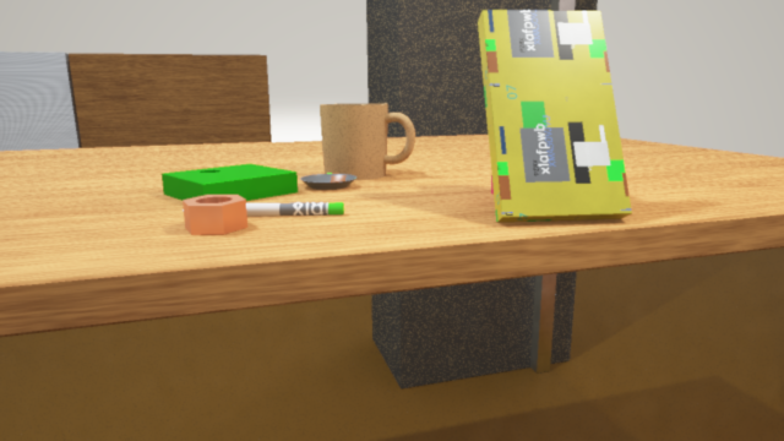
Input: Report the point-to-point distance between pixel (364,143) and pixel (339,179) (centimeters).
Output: 4.7 cm.
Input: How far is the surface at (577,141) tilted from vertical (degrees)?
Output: 28°.
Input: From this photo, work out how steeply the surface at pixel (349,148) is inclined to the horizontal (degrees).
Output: 88°.
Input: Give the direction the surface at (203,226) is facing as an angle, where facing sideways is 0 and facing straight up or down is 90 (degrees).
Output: 0°.
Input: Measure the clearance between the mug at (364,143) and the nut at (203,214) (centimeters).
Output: 19.2 cm.
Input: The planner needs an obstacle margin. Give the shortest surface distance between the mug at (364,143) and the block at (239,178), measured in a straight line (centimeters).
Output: 7.0 cm.
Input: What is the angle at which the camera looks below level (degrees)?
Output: 14°.
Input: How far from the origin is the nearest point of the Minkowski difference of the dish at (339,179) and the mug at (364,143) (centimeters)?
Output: 1.2 cm.
